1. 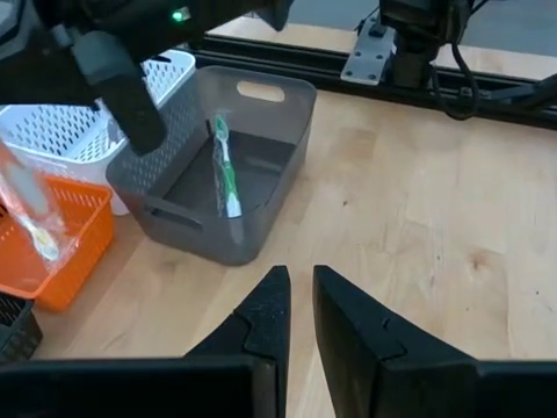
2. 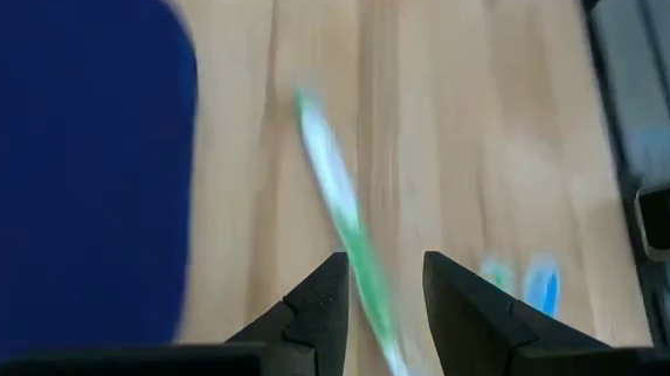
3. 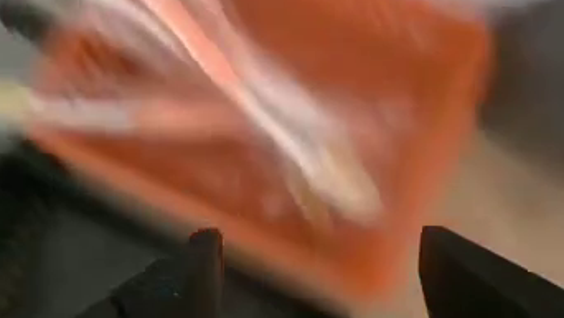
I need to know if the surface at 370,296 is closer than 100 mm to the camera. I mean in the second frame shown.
no
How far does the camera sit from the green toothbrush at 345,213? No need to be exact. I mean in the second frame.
172 mm
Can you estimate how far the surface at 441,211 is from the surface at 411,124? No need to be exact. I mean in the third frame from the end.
137 mm
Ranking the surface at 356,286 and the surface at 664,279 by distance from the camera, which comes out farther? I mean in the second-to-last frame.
the surface at 664,279
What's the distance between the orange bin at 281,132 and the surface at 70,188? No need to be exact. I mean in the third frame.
82 mm
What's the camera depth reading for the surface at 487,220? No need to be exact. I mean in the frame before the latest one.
201 mm
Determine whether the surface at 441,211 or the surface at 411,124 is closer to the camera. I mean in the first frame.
the surface at 441,211
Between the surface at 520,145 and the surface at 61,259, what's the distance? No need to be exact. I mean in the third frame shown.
215 mm
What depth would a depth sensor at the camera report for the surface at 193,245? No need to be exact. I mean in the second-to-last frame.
153 mm
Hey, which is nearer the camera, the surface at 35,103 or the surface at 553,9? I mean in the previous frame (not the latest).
the surface at 35,103
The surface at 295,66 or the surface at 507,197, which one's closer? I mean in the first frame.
the surface at 507,197
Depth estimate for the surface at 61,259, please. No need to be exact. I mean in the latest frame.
238 mm
